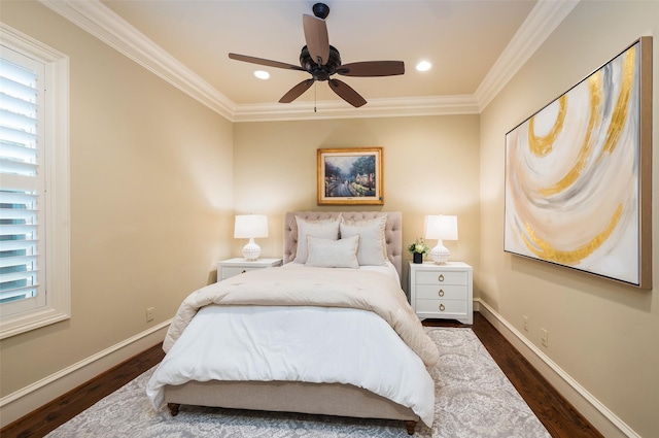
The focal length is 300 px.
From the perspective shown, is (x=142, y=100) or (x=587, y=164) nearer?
(x=587, y=164)

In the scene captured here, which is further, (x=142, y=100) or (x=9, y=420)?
(x=142, y=100)

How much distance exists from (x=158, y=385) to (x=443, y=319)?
2.99 metres

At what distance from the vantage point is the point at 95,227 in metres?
2.29

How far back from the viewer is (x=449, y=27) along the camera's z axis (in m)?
2.43

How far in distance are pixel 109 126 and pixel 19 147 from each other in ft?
2.23

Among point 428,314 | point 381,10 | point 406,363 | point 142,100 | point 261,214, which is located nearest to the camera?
point 406,363

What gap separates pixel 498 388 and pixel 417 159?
271cm

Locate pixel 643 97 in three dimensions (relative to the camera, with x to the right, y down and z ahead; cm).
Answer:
(145, -56, 139)

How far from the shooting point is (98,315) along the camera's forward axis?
2314mm

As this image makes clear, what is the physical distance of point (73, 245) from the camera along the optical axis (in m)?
2.12

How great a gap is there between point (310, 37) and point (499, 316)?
316cm

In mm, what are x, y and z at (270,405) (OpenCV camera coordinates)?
(-344, 1082, 1744)

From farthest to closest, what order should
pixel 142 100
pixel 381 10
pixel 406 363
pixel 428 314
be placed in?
pixel 428 314 → pixel 142 100 → pixel 381 10 → pixel 406 363

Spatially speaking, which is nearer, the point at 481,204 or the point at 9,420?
the point at 9,420

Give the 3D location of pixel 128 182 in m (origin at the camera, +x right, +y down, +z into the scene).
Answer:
(-1.73, -0.31, 2.58)

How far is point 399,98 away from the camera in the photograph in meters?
3.84

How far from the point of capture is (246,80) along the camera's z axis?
342cm

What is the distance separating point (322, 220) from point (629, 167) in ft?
9.34

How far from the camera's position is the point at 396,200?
13.1ft

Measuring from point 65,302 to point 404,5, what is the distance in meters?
3.17

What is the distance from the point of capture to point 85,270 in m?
2.22

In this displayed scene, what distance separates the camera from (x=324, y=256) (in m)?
3.21
